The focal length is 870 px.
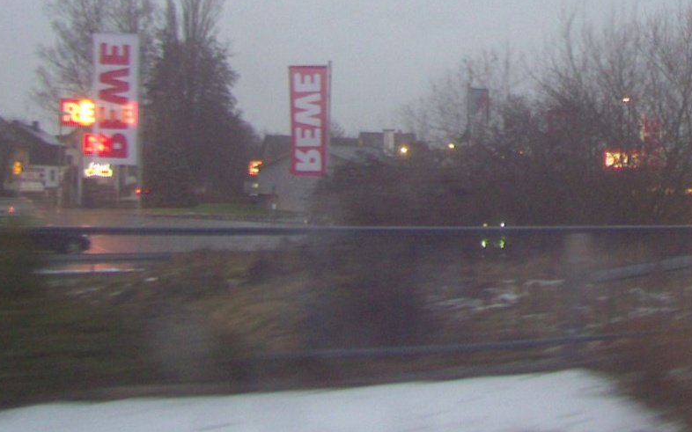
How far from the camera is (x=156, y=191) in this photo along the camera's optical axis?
7549cm

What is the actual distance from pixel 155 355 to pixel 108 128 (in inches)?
534

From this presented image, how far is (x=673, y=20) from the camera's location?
87.9ft

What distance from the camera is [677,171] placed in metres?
21.7

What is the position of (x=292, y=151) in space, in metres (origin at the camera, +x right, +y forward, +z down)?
(-1.85, 32.76, -2.28)

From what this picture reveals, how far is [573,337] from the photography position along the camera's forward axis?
948 cm

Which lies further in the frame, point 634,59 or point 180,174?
point 180,174

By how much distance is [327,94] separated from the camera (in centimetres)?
3280

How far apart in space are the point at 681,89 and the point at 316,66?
655 inches

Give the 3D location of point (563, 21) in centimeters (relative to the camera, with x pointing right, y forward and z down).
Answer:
(528, 2066, -455)

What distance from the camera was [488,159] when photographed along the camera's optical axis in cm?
2148

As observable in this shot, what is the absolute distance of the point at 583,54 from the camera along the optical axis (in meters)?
20.9

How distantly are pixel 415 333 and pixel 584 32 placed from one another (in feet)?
41.6

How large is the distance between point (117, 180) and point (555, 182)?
129 feet

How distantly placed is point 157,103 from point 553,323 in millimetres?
69603

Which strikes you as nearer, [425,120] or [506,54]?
[425,120]

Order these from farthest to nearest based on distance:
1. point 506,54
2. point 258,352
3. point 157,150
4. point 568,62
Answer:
1. point 157,150
2. point 506,54
3. point 568,62
4. point 258,352

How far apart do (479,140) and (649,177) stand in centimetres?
396

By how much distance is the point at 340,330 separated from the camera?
986cm

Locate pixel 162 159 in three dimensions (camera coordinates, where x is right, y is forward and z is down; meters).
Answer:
(-14.98, 75.89, -4.61)

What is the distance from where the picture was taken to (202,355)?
50.4 ft

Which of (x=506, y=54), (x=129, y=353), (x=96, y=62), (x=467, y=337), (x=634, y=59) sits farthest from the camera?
(x=96, y=62)

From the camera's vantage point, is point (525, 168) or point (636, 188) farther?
point (525, 168)
